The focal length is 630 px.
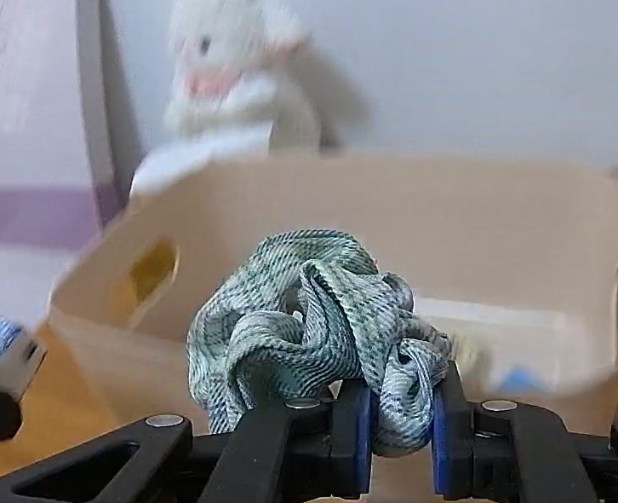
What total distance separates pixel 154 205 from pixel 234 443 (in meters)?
0.347

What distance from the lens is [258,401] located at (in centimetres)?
11.9

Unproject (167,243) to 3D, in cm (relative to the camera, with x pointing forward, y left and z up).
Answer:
(44.2, 10.0, 0.5)

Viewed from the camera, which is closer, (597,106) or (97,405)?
(97,405)

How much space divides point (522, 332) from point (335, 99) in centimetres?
37.2

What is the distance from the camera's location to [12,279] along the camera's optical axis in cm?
90.0

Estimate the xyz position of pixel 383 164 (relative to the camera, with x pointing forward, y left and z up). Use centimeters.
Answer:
(40.9, -4.8, 5.6)

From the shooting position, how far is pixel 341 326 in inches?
4.96

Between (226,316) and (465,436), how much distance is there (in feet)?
0.183

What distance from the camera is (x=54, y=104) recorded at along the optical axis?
740 mm

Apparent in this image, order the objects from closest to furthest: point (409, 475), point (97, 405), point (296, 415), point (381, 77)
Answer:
point (296, 415) < point (409, 475) < point (97, 405) < point (381, 77)

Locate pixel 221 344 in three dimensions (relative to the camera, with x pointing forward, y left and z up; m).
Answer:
(0.128, 0.018, -0.019)

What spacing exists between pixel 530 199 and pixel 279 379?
0.984 ft

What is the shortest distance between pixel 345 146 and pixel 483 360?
373 mm

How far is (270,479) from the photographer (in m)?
0.078

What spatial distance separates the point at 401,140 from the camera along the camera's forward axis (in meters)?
0.679

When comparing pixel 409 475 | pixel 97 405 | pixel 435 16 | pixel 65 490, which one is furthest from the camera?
pixel 435 16

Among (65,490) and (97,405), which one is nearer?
(65,490)

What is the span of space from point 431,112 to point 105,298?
41.2cm

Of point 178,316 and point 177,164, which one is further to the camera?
point 177,164

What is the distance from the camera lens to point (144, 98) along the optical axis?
0.783 meters

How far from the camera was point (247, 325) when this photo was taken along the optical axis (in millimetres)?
124

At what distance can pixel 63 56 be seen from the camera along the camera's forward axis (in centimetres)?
71.2
